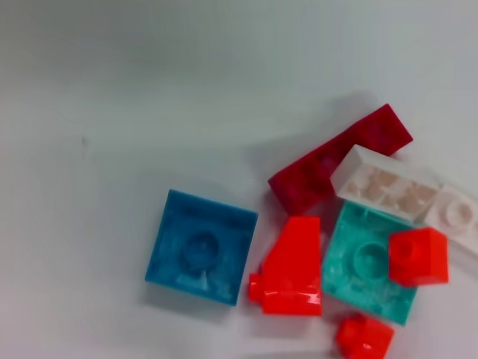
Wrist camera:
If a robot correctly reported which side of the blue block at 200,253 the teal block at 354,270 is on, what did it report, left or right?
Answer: Right
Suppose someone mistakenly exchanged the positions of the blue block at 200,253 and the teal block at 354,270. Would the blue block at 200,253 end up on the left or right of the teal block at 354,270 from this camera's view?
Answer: Right
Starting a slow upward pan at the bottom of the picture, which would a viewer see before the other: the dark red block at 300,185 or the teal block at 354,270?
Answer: The teal block
